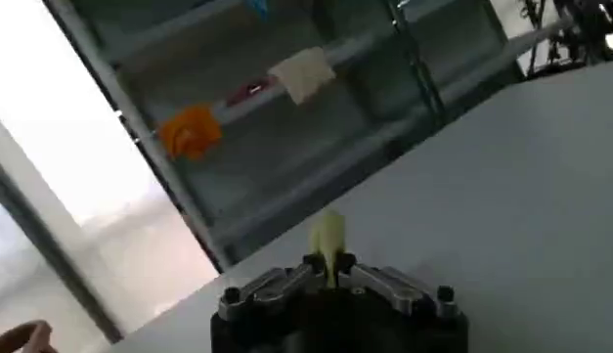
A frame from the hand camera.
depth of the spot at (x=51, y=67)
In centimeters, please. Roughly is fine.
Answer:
144 centimetres
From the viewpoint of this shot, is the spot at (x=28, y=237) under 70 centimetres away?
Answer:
no
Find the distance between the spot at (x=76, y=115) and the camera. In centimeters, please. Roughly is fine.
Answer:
148 centimetres
